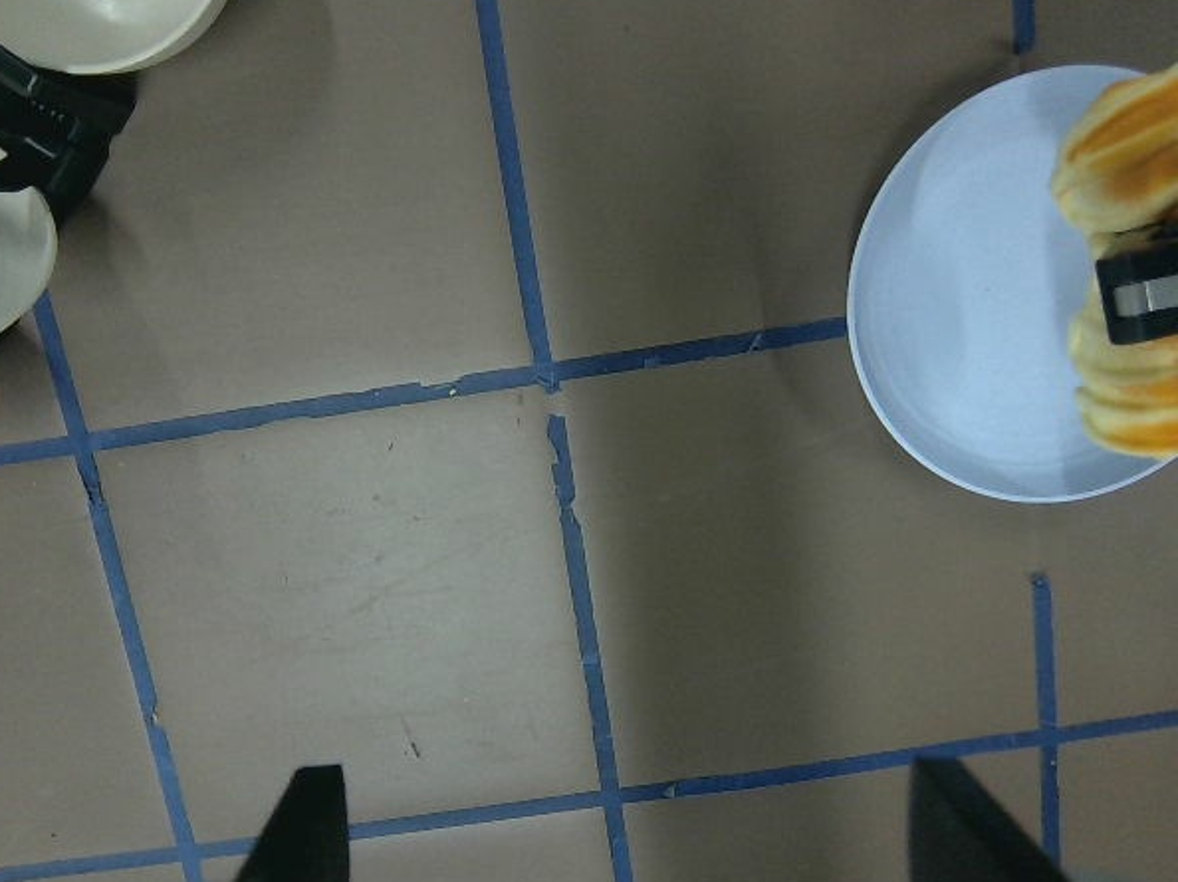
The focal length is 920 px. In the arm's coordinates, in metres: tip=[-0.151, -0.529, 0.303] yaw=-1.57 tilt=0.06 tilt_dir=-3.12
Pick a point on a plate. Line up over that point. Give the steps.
Plate: at (968, 282)
Where the gripper would land: (576, 459)
Error right in the picture ≈ 0.192 m
Error up in the picture ≈ 0.085 m
Picture right, in the arm's axes = (cos(yaw), sin(yaw)) = (cos(-1.57), sin(-1.57)) = (0.001, -1.000)
Picture up, in the arm's axes = (-sin(yaw), cos(yaw)) = (1.000, 0.001)
Move = error right × picture right + error up × picture up = 0.192 × (0.001, -1.000) + 0.085 × (1.000, 0.001) = (0.085, -0.192) m
Goal = tip + move = (-0.151, -0.529) + (0.085, -0.192) = (-0.066, -0.721) m
Distance to move = √(0.085² + (-0.192)²) = 0.210 m
Already lined up (within 0.02 m)? 0.210 ≥ 0.02, so no
